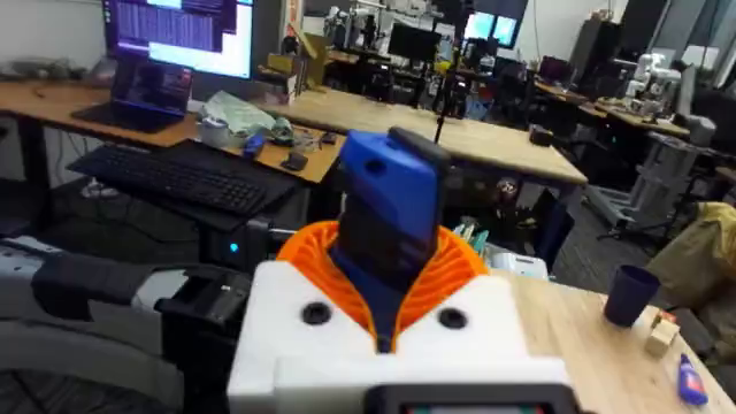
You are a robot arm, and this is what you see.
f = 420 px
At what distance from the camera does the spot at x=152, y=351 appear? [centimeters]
The depth is 37.4 centimeters.
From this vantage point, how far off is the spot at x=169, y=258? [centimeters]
The camera is 205.0 centimeters from the spot at x=169, y=258.
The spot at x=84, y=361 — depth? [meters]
The spot at x=84, y=361 sits about 0.397 meters away.
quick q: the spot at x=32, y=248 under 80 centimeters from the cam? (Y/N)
Y
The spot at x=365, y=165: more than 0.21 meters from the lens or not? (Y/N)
N
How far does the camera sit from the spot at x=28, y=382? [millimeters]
It's 1280 millimeters away.
